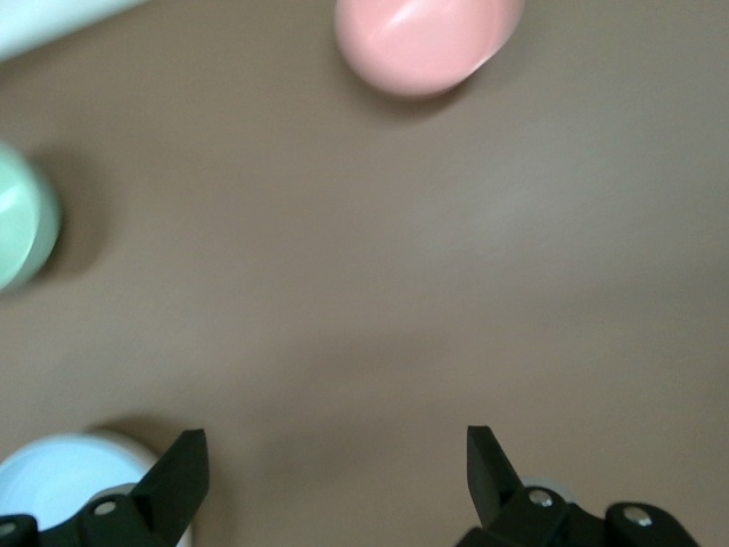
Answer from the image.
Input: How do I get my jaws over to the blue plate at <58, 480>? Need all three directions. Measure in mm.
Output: 264 mm left, 150 mm down, 214 mm forward
